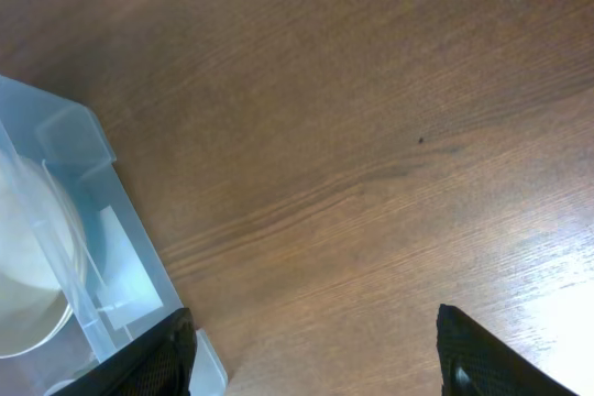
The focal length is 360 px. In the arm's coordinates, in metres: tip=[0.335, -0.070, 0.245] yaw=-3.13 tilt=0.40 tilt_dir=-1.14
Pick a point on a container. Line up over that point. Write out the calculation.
Container: pixel (36, 127)
Where the gripper would land: (354, 218)
Offset right in the image ~ -0.264 m
Offset up in the image ~ 0.081 m
Image right, in the arm's axes = (cos(yaw), sin(yaw)) = (cos(-3.13), sin(-3.13)) = (-1.000, -0.012)
Image up, in the arm's axes = (-sin(yaw), cos(yaw)) = (0.012, -1.000)
Move = offset right * image right + offset up * image up = -0.264 * (-1.000, -0.012) + 0.081 * (0.012, -1.000) = (0.265, -0.078) m
New position = tip + move = (0.335, -0.070) + (0.265, -0.078) = (0.600, -0.148) m
Distance to move = sqrt(0.265**2 + (-0.078)**2) = 0.276 m
Lined up before moving (within 0.02 m)? 0.276 >= 0.02, so no
